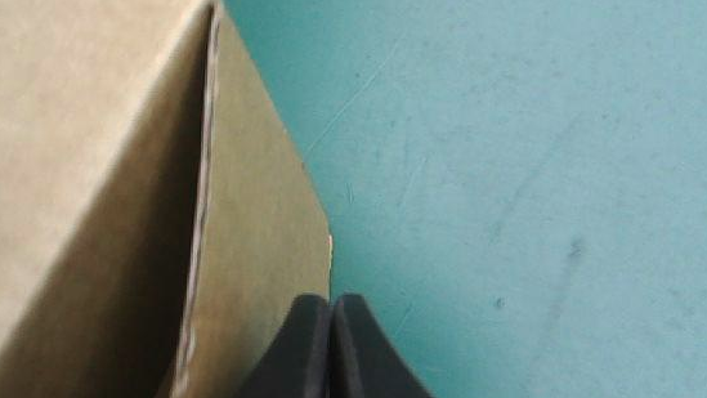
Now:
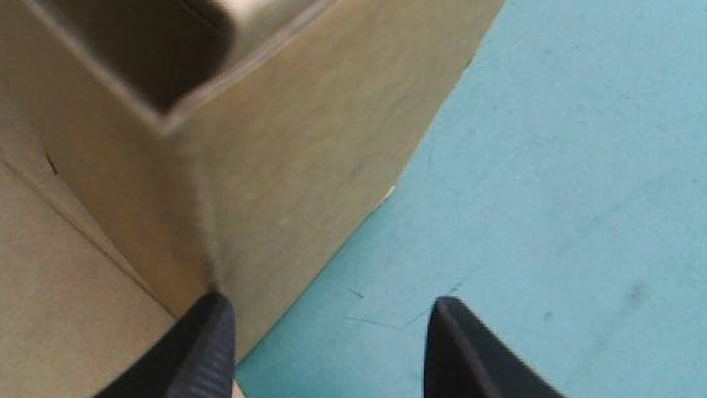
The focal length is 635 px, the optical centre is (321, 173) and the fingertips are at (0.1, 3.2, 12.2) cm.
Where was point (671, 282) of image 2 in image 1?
[607, 226]
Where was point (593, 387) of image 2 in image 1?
[559, 352]
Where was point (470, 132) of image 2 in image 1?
[378, 154]
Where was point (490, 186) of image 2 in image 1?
[411, 200]
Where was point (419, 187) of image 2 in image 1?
[348, 227]
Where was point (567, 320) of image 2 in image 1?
[518, 299]
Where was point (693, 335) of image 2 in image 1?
[642, 269]
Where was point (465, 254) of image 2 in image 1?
[408, 273]
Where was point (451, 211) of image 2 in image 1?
[384, 239]
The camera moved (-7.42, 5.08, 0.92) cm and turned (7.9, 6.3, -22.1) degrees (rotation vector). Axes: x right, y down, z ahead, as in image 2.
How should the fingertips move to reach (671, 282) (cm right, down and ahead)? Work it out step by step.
Match in image 1: (607, 226)
Lens distortion: small
Corrected for the turn = (607, 226) rotated by (-7.9, -6.3, 22.1) degrees = (479, 401)
Shift in x = 479 - 671 = -192 px
Pixels from centre = 479 - 321 = 158 px
Depth = (focal length * move right - pixels from centre * move ahead) / shift = (635 * (-7.42) - 158 * 0.92) / (-192) = (-4711.7 - 145.36) / (-192) = -4857.06 / (-192) = 25.3 cm
Right of the camera ≈ 13.8 cm
Down from the camera ≈ 4.3 cm
Offset = (right, down, depth) - fingertips = (13.8, 4.3, 25.3) - (0.1, 3.2, 12.2) = (13.7, 1.1, 13.1) cm
If I closed now, would that point be between the fingertips? no
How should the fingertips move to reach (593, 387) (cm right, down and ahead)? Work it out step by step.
Match in image 1: (559, 352)
Lens distortion: small
Corrected for the turn = (559, 352) rotated by (-7.9, -6.3, 22.1) degrees = (392, 509)
Shift in x = 392 - 593 = -201 px
Pixels from centre = 392 - 321 = 71 px
Depth = (focal length * move right - pixels from centre * move ahead) / shift = (635 * (-7.42) - 71 * 0.92) / (-201) = (-4711.7 - 65.32) / (-201) = -4777.02 / (-201) = 23.8 cm
Right of the camera ≈ 10.1 cm
Down from the camera ≈ 7.9 cm
Offset = (right, down, depth) - fingertips = (10.1, 7.9, 23.8) - (0.1, 3.2, 12.2) = (10.0, 4.7, 11.6) cm
If I closed now, would that point be between the fingertips? no
